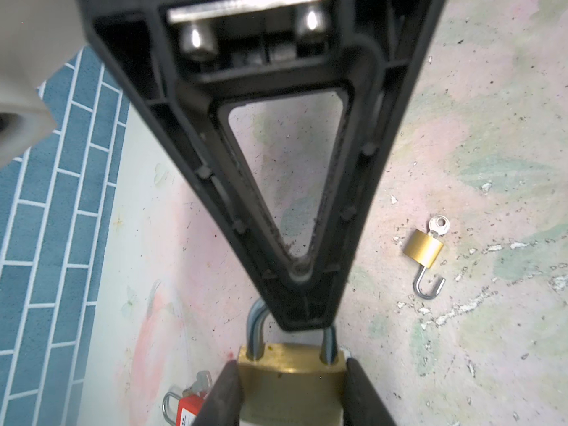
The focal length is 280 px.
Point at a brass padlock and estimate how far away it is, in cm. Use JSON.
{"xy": [290, 376], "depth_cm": 8.6}
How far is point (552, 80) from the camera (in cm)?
18.7
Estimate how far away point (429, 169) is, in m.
0.221
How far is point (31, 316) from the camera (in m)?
0.460
